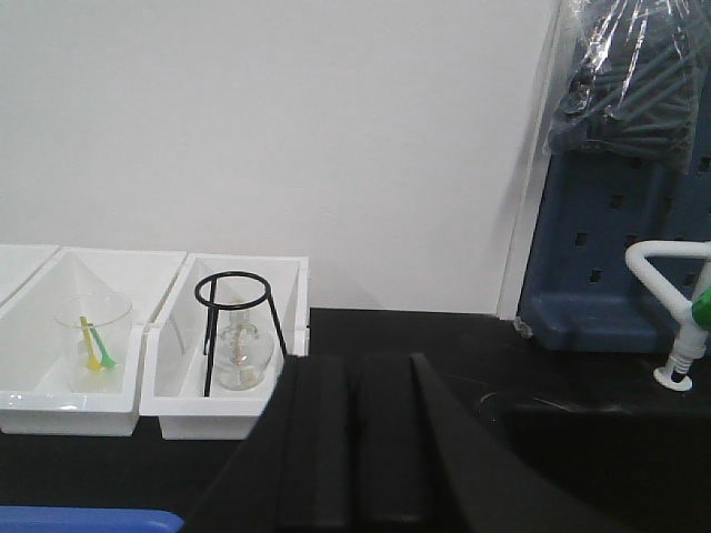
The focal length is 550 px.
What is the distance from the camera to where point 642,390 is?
27.55 inches

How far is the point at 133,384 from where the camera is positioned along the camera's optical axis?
53.1 cm

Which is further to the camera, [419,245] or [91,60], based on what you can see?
[419,245]

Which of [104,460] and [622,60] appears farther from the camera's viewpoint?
[622,60]

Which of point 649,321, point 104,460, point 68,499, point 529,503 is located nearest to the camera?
point 529,503

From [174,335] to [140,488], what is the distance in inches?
6.04

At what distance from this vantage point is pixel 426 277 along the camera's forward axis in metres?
0.813

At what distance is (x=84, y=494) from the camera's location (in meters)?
0.502

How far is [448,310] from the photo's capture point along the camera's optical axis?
2.749ft

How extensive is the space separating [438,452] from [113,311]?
0.678m

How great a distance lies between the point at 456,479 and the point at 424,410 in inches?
0.83

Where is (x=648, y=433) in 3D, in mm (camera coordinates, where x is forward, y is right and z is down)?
(646, 334, 211)

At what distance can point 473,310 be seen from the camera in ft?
2.755

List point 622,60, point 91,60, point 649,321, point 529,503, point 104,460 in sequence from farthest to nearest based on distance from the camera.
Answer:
point 649,321, point 91,60, point 622,60, point 104,460, point 529,503

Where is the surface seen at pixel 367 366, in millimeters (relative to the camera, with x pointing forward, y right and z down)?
(109, 2, 23)

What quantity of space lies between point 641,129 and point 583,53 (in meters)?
0.109

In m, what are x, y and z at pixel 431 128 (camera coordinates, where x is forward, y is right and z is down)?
(0.721, 0.095, -0.161)

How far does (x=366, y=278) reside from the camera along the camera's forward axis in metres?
0.810

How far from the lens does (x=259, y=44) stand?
0.670 metres

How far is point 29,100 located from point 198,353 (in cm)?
37.7

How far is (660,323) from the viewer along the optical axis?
75.7 cm

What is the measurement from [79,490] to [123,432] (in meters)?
0.068
